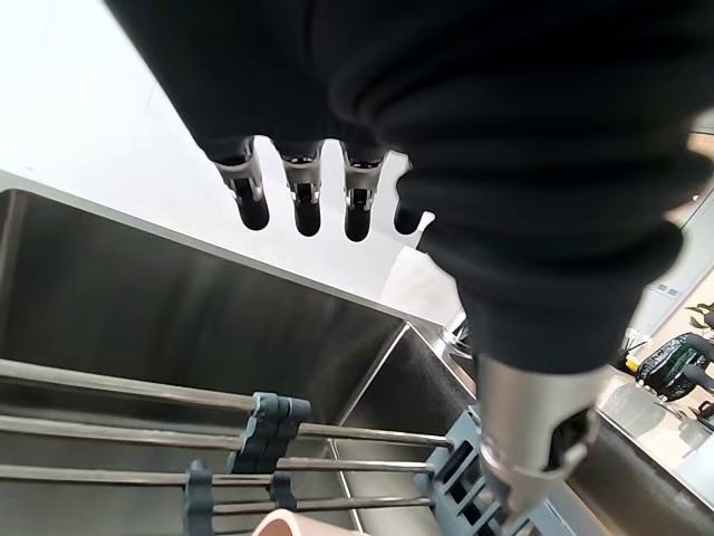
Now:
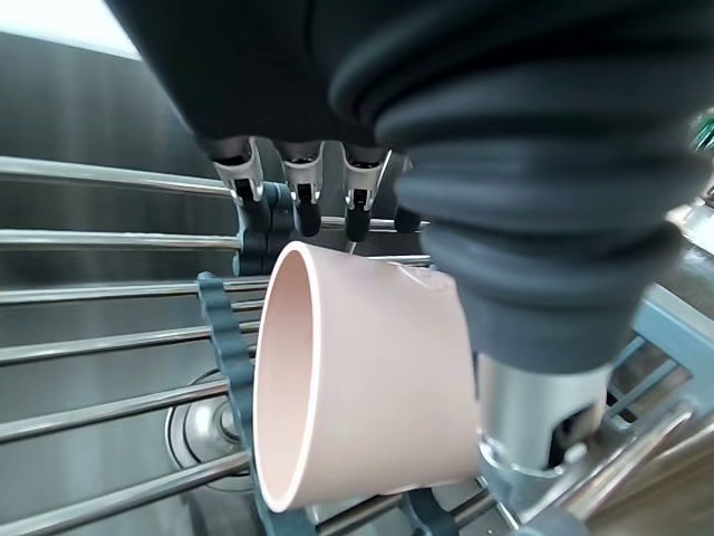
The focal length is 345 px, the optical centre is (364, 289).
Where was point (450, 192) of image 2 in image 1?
on the gripper
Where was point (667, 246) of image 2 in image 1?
on the gripper
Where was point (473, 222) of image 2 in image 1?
on the gripper
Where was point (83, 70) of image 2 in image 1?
[158, 241]
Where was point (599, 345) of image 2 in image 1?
on the gripper
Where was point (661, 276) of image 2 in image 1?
on the gripper
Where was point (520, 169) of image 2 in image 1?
on the gripper
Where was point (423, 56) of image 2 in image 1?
on the gripper
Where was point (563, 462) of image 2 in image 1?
on the gripper
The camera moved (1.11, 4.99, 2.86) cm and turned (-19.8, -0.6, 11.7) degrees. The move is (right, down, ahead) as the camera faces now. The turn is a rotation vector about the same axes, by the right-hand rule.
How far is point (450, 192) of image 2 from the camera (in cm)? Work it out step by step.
In image 1: it moves with the camera, so can't triangulate
Estimated depth: about 5.3 cm
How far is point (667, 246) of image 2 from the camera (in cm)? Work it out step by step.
In image 1: it moves with the camera, so can't triangulate
Estimated depth: about 4.8 cm
